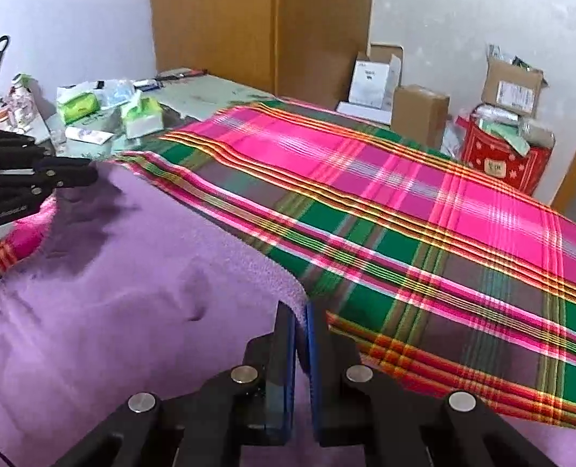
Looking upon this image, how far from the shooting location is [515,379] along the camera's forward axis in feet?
0.621

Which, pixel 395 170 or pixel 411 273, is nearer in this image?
pixel 411 273

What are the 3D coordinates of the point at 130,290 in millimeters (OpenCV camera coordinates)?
(-125, 46, 239)

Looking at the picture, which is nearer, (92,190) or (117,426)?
(117,426)

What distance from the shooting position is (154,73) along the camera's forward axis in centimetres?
141.0

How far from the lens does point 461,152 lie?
3.237ft

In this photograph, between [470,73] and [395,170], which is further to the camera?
[470,73]

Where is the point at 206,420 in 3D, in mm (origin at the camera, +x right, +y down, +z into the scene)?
(-20, 45, 69)

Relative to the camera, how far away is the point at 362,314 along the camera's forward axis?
0.242m

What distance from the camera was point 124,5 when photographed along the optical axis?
1.088m

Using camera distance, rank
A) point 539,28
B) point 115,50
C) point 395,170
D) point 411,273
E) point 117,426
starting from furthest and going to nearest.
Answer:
point 115,50 > point 539,28 > point 395,170 > point 411,273 > point 117,426

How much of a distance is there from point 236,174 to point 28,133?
36.07 inches

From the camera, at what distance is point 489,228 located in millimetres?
310

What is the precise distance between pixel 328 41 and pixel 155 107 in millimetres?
685

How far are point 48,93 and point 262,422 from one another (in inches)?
61.56

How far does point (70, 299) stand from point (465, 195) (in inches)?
16.74

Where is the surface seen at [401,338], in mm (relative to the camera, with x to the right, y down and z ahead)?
(82, 78, 225)

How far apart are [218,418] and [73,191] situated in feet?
0.944

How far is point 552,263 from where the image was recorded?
271 mm

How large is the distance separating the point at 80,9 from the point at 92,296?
4.679 feet

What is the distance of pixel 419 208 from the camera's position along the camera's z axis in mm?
334

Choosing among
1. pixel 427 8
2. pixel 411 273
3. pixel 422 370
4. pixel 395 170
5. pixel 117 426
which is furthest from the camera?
pixel 427 8

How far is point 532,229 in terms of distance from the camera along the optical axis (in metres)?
0.308
